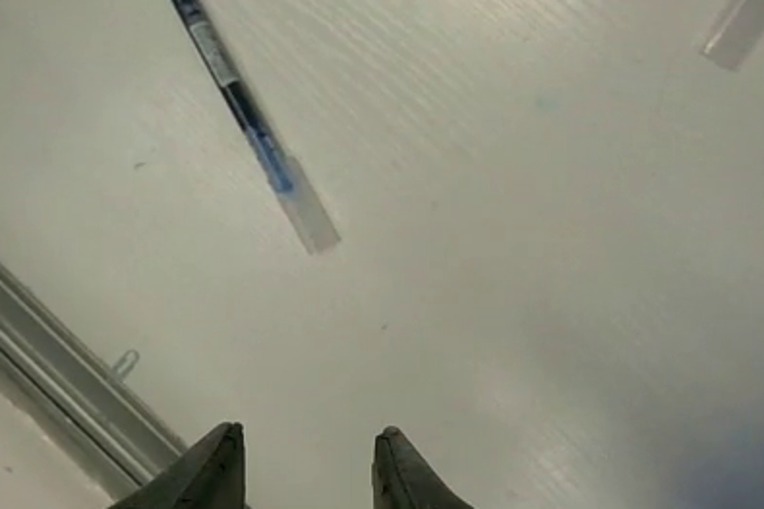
The pen at pixel (x=283, y=171) is positioned to the gripper's left.
The approach-axis offset between the TCP and the pen at pixel (x=283, y=171) is 20 centimeters.
